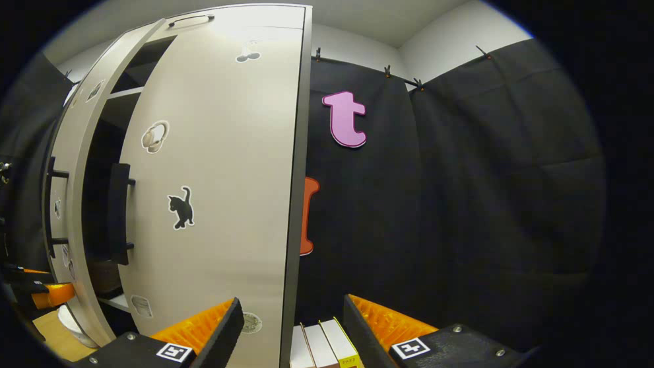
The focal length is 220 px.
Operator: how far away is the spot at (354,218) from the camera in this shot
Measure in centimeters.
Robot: 89.4 centimeters.
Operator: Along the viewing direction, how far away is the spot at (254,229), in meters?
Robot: 0.236 meters.
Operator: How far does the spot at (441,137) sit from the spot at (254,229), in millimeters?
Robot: 1055 millimeters.
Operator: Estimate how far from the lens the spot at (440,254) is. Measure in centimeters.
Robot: 82.2 centimeters.
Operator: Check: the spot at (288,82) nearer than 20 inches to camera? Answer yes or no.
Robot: Yes.
